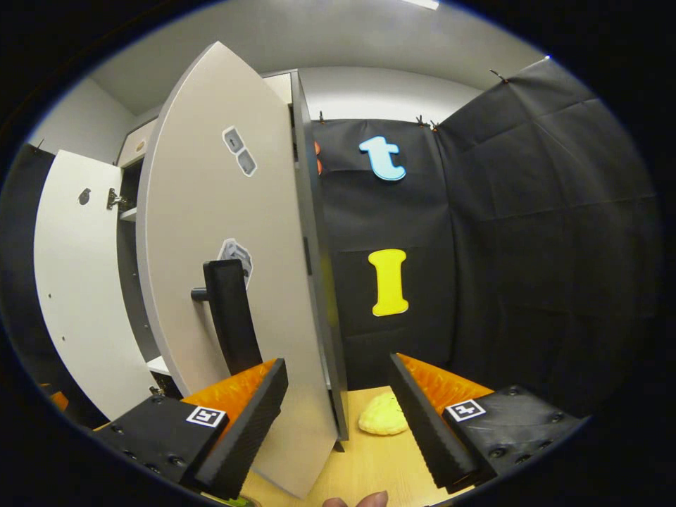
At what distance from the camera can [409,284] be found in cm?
101.5

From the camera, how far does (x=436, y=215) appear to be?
3.492 feet

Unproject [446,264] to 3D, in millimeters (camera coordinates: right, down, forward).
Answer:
(553, 60, 1056)

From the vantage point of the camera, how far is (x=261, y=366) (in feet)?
0.406

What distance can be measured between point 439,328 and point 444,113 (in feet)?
5.459

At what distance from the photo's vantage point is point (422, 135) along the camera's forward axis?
43.91 inches

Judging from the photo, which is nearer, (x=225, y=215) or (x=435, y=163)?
(x=225, y=215)

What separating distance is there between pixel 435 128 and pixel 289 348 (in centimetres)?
146.6

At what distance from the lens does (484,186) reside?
0.809 meters

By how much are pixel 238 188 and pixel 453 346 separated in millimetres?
1300

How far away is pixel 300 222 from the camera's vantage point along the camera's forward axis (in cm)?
33.7

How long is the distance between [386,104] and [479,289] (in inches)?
54.38

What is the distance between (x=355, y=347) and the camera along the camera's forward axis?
0.971 metres

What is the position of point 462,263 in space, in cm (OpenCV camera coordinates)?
(62.5, 5.0, 100.2)

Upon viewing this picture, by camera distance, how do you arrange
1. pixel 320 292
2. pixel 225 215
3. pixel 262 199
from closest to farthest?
pixel 225 215, pixel 262 199, pixel 320 292

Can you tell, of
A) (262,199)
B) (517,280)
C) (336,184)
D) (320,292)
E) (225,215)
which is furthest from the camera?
(336,184)

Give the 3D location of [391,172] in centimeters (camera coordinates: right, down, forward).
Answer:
(26.1, -44.6, 101.5)

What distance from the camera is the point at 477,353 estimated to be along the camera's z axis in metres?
0.855

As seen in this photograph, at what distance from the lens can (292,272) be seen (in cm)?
28.8

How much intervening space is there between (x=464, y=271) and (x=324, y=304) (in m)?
0.925

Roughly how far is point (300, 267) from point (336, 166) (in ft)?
2.754

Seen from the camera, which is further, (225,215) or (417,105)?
(417,105)
